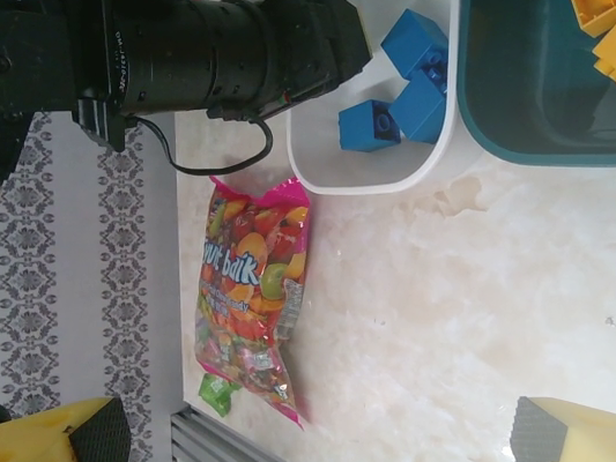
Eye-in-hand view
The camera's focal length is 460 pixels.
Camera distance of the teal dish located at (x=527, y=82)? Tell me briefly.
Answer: I'd estimate 11.2 inches.
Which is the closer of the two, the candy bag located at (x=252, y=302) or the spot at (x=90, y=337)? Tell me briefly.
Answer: The candy bag located at (x=252, y=302), it seems.
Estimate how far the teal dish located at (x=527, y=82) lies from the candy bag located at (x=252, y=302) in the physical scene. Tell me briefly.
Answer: Somewhere around 11.8 inches.
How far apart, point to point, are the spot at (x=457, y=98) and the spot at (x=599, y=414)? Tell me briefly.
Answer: That's roughly 8.4 inches.
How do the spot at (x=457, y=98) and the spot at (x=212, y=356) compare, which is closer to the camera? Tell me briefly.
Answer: The spot at (x=457, y=98), I think.
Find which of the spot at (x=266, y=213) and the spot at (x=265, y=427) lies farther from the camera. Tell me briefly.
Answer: The spot at (x=265, y=427), by depth.
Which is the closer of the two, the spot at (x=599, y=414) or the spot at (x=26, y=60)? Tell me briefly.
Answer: The spot at (x=599, y=414) is in front.
